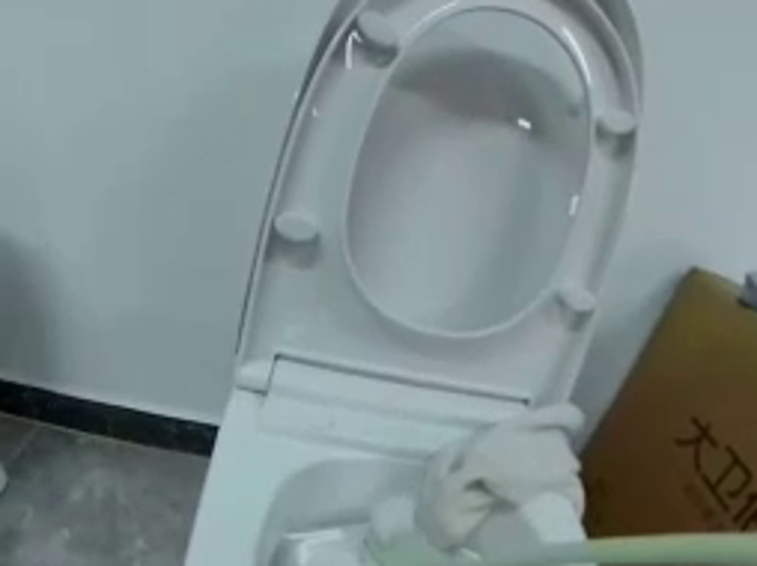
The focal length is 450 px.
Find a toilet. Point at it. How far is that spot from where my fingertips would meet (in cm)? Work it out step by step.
Where the fingertips would meet: pixel (467, 558), depth ≈ 11.0 cm
Toilet: pixel (442, 218), depth ≈ 48.1 cm
Forward = object depth - fingertip depth = 48.1 - 11.0 = 37.1 cm
Right of the fingertips ≈ -0.2 cm
Down from the fingertips ≈ -20.0 cm
Straight-line distance = √(forward² + right² + down²) = √(37.1² + (-0.2)² + (-20.0)²) = 42.1 cm
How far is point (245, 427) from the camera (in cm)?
41.5
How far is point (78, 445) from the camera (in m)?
0.762
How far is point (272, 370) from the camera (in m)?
0.452
